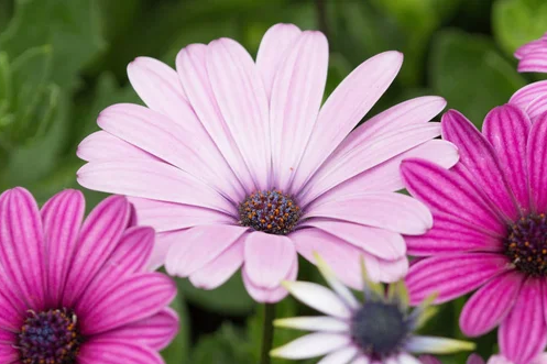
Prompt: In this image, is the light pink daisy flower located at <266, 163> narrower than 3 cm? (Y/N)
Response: N.

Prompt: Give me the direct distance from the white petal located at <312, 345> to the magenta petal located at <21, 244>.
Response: Around 5.6 cm.

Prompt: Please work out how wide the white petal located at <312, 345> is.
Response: Around 0.3 cm.

